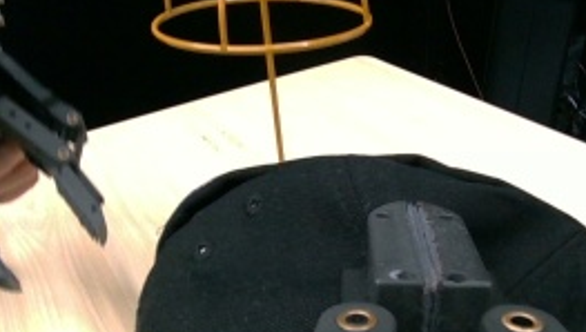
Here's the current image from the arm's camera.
The range from the camera to the point at (103, 286) is 40.9 cm.
Along the camera's viewing axis, the point at (426, 321) is 7.7 cm out.
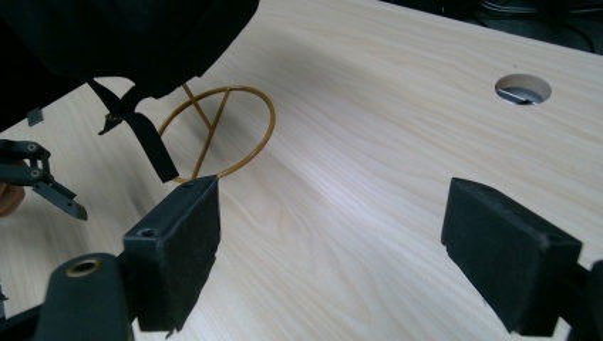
The range from the camera to the point at (558, 215) is 23.5 cm.
Along the camera's viewing axis, the point at (350, 60) is 40.8 cm out.
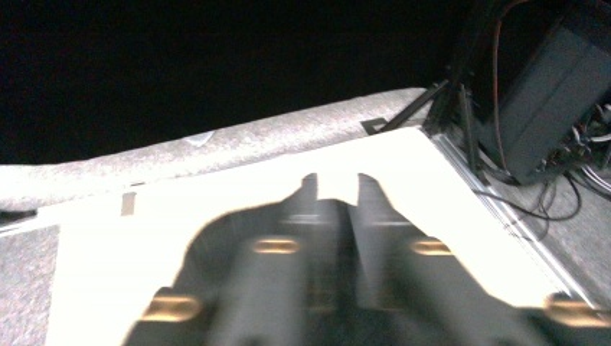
The range from the camera to the point at (64, 104) is 94.8 cm.
Along the camera's viewing axis, the point at (582, 43) is 97.9 cm out.
